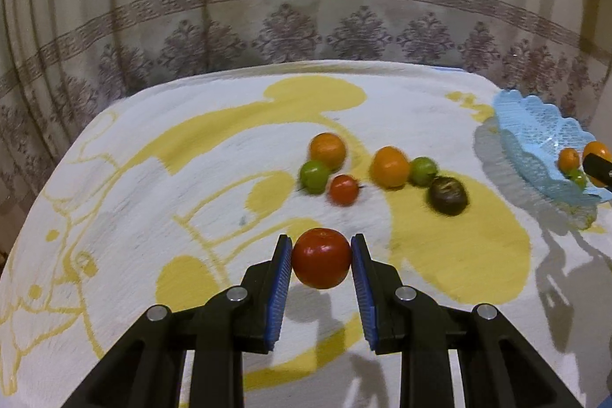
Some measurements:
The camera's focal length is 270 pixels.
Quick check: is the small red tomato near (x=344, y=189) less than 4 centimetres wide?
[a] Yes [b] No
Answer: [a] Yes
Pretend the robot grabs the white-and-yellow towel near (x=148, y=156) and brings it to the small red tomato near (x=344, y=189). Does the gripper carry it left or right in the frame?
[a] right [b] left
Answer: [a] right
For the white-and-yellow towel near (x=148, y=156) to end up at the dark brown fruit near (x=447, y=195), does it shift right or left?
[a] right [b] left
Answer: [a] right
